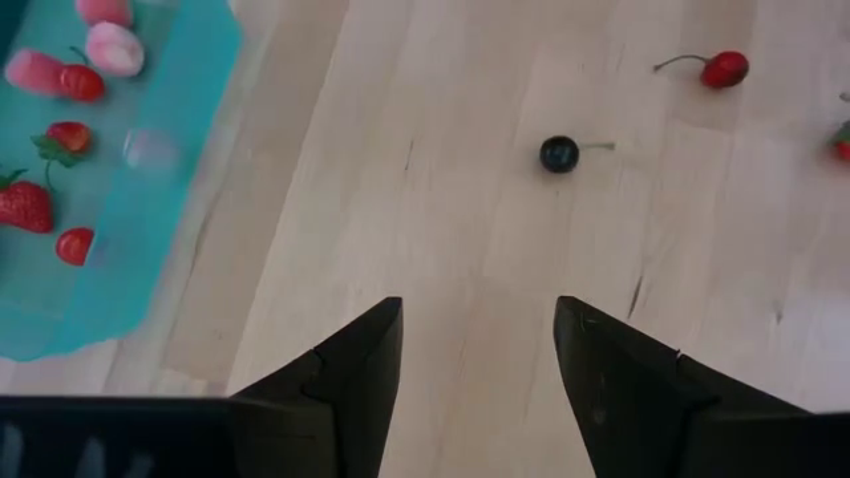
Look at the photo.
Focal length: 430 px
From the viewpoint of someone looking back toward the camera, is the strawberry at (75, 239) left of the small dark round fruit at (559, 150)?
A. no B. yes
A. no
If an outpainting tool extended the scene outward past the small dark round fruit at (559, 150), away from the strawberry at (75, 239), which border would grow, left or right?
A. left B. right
B. right
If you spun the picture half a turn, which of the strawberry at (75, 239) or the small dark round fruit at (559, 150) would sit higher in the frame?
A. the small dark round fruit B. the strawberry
B. the strawberry
